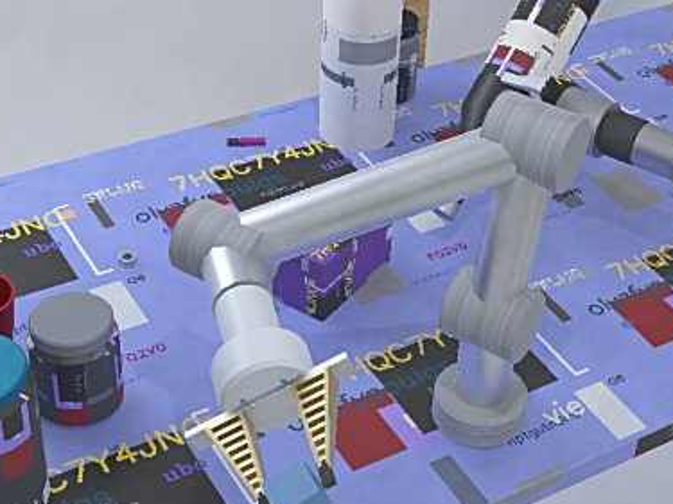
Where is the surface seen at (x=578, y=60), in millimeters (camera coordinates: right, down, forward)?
(316, -251, 1793)

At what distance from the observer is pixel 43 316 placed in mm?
1216

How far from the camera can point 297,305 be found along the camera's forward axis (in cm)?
138.2

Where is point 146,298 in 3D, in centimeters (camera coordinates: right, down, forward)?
(-18.8, 4.6, 139.3)

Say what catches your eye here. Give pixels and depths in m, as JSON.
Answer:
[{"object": "bottle", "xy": [361, 24], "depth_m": 1.502}]

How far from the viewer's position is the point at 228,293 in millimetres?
1106

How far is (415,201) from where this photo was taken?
44.32 inches

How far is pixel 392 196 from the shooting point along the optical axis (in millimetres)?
1124

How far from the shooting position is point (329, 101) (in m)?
1.582

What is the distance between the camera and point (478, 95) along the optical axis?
1.443m

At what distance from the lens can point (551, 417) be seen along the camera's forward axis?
50.43 inches
